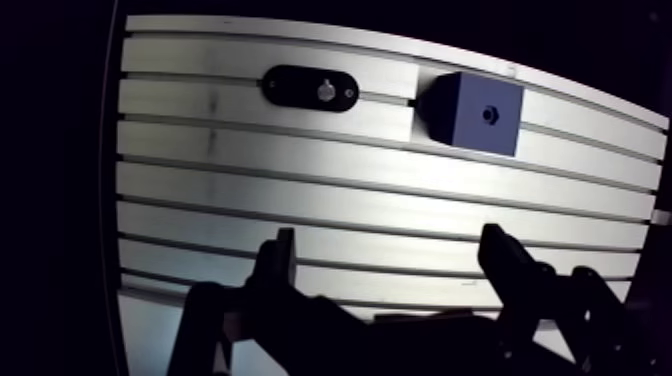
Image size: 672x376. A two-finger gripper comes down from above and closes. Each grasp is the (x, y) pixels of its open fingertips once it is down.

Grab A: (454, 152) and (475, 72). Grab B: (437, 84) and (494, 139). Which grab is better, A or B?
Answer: A

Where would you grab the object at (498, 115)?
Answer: [[461, 154], [472, 71]]

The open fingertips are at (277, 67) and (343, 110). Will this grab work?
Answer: No

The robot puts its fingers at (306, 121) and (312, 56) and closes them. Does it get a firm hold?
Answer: Yes

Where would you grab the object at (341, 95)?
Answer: [[305, 50], [315, 127]]

